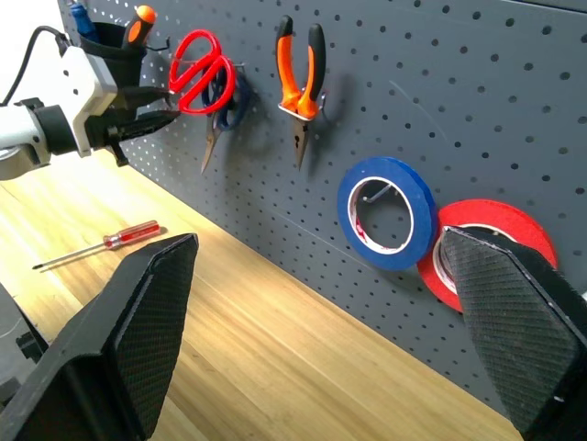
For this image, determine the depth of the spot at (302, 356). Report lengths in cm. 43.6 cm
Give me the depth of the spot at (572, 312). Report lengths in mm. 62 mm
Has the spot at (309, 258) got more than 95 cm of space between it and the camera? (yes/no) no
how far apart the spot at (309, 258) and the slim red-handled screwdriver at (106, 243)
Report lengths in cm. 30.5 cm
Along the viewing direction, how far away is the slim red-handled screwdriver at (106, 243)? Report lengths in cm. 54.0 cm
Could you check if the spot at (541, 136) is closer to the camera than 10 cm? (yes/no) no
